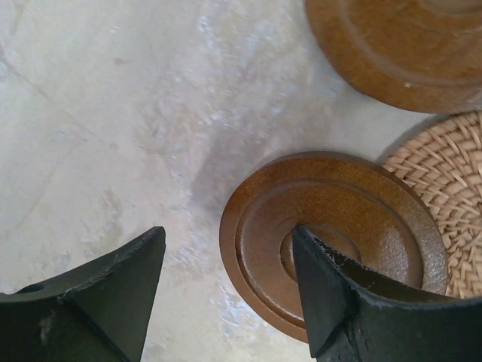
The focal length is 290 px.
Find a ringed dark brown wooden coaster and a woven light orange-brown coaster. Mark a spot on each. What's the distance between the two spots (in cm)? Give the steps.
Ringed dark brown wooden coaster: at (352, 203), depth ≈ 13.4 cm
Woven light orange-brown coaster: at (439, 162), depth ≈ 12.5 cm
Offset in the image plane ≈ 3.9 cm
Depth offset = 13.4 − 12.5 = 0.9 cm
Distance = √(offset in the image plane² + depth offset²) = √(3.9² + 0.9²) = 4.0 cm
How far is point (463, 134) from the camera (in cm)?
11.9
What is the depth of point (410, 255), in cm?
13.2
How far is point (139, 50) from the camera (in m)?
0.153
